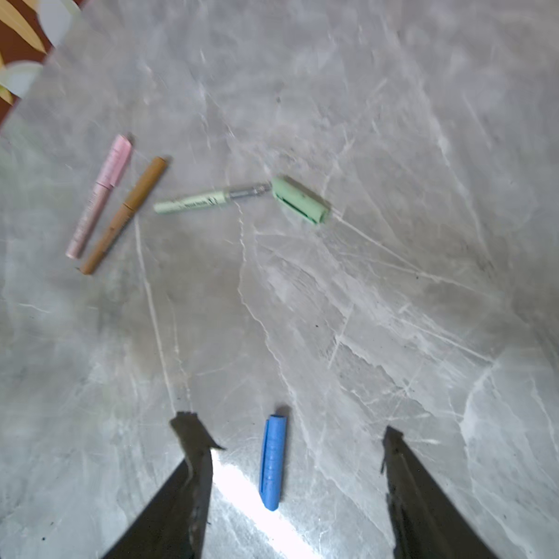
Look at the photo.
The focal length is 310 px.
1. If the pink pen seen at column 114, row 164 were nudged slightly leftward in the image, would it get farther sideways from the green pen seen at column 214, row 199?
yes
2. If a person has spotted the pink pen seen at column 114, row 164, is looking leftward in the picture the right advice for finding the blue pen cap seen at column 276, row 426?
no
3. If the blue pen cap seen at column 276, row 426 is ranked as more distant from the camera than the pink pen seen at column 114, row 164, is that ranking wrong or correct?
wrong
4. To bring the green pen seen at column 214, row 199 and the gripper together by moving only the gripper, which way should it go in the camera view: left or right?
left
5. In pixel coordinates where y counts downward from the top row, which of the green pen seen at column 214, row 199 or the blue pen cap seen at column 276, row 426 has the smaller y value?
the green pen
6. Moving the blue pen cap seen at column 276, row 426 and the pink pen seen at column 114, row 164 only sideways so that one eclipses the other as seen from the camera, which gets eclipsed, the pink pen seen at column 114, row 164 or the blue pen cap seen at column 276, row 426?
the pink pen
